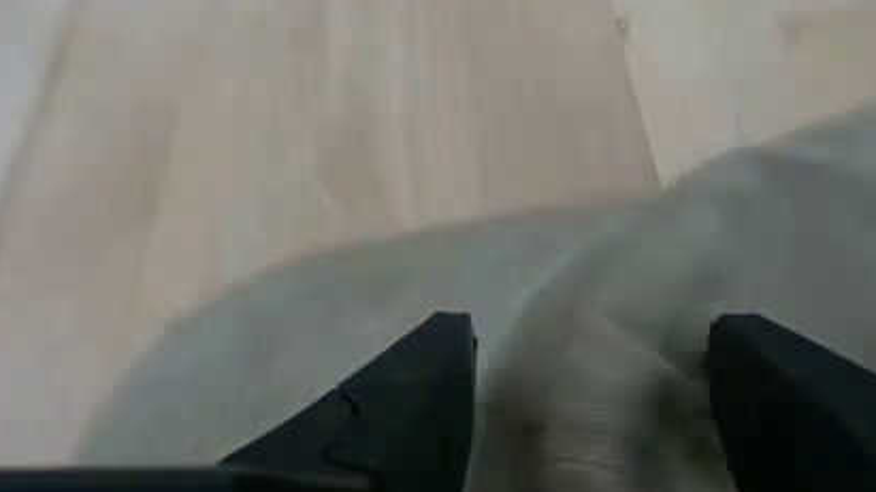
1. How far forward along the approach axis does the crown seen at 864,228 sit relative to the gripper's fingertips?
Around 4.8 cm forward.
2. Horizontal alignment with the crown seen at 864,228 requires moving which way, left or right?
From what I can see, right.
